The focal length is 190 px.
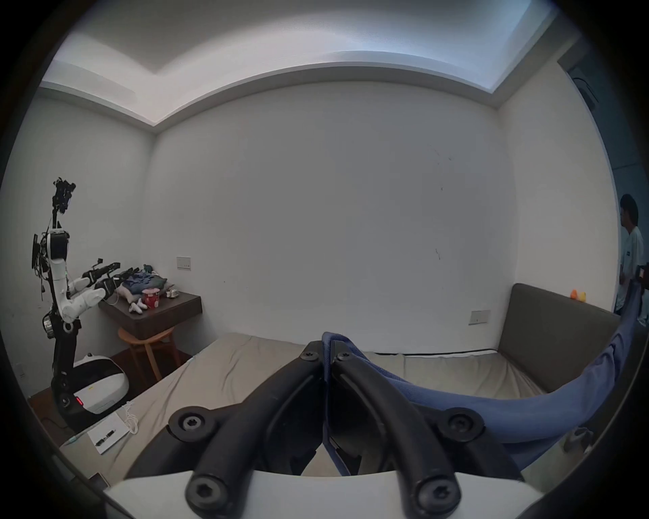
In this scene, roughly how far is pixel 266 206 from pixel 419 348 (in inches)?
51.97

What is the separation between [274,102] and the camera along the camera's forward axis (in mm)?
1051

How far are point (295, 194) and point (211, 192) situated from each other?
65.5cm

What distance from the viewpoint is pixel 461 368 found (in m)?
0.822

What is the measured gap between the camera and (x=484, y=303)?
3.155ft

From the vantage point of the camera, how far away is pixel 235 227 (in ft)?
3.832

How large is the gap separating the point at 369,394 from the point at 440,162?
4.247ft

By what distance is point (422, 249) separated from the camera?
1.009 meters

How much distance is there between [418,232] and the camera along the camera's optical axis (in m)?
1.005

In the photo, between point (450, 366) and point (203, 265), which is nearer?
point (450, 366)

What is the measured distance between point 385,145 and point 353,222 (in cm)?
52.3

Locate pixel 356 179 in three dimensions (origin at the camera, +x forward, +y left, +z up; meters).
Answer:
(1.031, -0.180, 0.463)

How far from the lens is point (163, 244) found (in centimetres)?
130.1

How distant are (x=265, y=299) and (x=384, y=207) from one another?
2.999ft

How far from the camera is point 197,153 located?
3.848 ft

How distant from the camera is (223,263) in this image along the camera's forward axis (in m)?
1.207

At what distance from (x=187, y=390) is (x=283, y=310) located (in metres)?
0.737

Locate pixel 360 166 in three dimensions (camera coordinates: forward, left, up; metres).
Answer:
(1.020, -0.206, 0.544)

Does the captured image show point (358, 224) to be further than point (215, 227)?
No

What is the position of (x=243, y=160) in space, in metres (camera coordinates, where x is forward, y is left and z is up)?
(1.120, 0.551, 0.681)

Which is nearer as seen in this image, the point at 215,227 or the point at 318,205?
the point at 318,205
